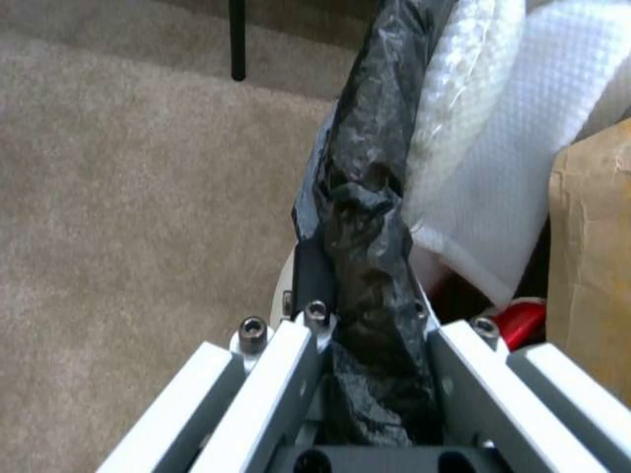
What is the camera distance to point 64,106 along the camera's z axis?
18.87 inches

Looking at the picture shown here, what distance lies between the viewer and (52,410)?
1.131ft

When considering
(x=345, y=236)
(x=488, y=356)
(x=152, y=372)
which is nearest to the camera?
(x=488, y=356)

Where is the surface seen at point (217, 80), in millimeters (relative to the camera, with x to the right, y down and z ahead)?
(-169, -202, 554)

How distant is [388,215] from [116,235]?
43.1cm

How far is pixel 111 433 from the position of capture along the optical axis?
34.6cm

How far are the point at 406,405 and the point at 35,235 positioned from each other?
49.7 centimetres

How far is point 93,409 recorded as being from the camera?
0.351 metres

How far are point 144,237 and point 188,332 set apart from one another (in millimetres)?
119

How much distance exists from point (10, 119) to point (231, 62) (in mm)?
323

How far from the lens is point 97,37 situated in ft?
1.764

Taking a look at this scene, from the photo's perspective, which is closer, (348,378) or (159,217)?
(348,378)

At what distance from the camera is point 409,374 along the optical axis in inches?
3.59

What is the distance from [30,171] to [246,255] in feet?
1.007

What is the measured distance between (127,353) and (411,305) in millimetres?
387

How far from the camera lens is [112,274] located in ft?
1.331

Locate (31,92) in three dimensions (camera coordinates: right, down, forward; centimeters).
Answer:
(-42.7, -16.2, 47.7)

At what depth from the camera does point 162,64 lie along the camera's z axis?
0.543m

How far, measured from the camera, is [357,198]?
0.349ft

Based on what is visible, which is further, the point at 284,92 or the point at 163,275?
the point at 284,92

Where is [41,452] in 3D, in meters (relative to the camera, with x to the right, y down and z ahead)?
(-0.286, 0.170, 0.331)

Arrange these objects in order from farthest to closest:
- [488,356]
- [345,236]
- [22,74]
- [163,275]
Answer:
[22,74], [163,275], [345,236], [488,356]

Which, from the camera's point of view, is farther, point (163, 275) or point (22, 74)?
point (22, 74)
